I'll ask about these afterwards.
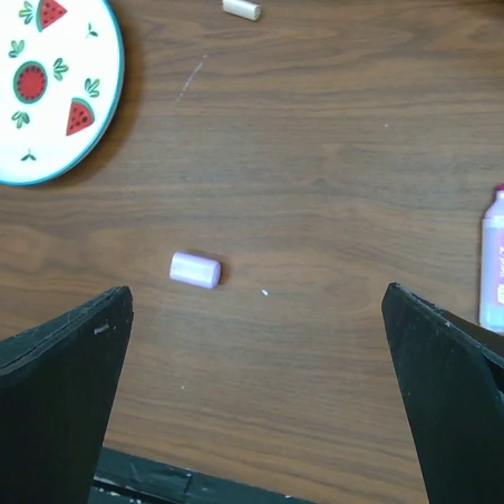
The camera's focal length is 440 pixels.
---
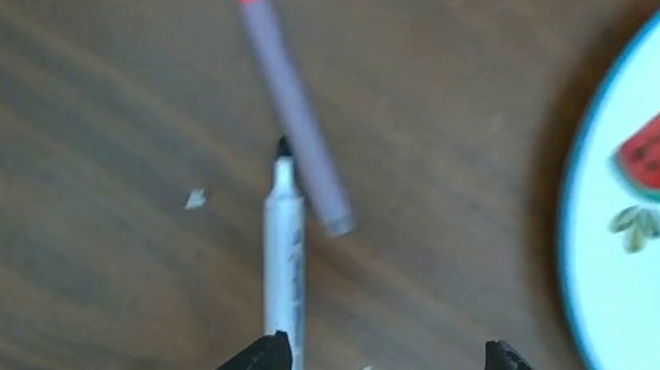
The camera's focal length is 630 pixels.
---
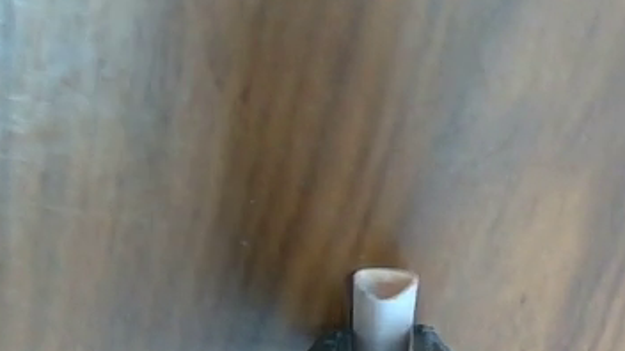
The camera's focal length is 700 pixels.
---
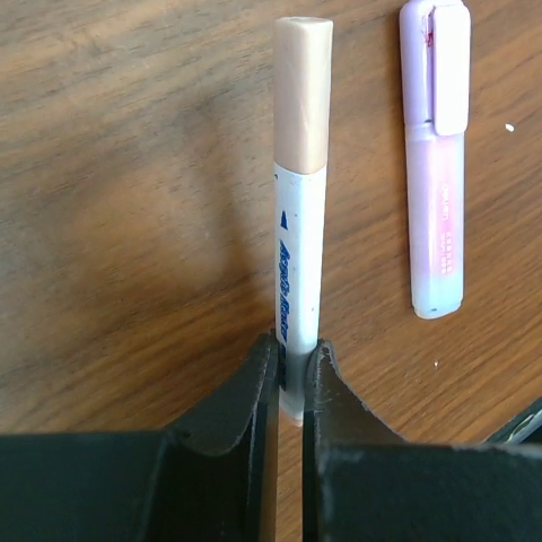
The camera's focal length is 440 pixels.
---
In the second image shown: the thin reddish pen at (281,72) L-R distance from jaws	1.4 in to the left
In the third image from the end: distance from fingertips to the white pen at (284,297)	3.0 in
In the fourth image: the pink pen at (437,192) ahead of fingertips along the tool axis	2.0 in
